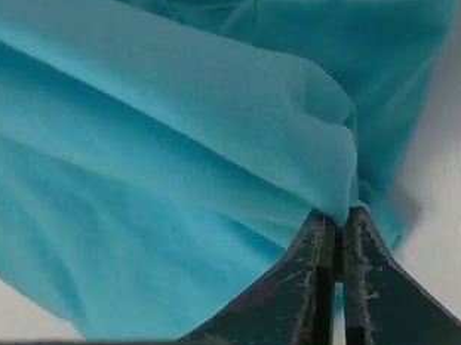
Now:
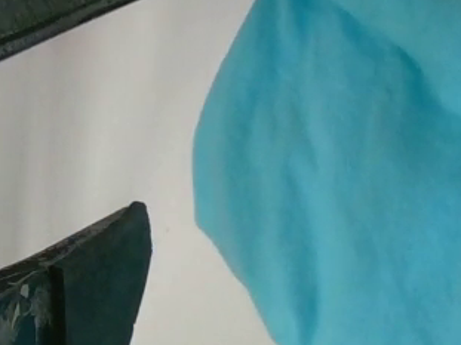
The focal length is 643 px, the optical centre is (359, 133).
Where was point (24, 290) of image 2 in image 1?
on the gripper
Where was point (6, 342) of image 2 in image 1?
on the gripper
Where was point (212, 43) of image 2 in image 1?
out of view
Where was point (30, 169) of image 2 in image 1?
out of view
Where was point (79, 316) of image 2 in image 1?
on the gripper
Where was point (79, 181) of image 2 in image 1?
out of view
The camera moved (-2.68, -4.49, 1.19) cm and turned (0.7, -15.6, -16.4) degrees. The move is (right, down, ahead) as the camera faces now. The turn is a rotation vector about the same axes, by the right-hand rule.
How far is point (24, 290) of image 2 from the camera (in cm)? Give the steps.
Match in image 1: it moves with the camera, so can't triangulate
Estimated depth ≈ 9.3 cm
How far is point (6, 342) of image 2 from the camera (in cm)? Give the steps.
Match in image 1: it moves with the camera, so can't triangulate
Estimated depth ≈ 8.7 cm
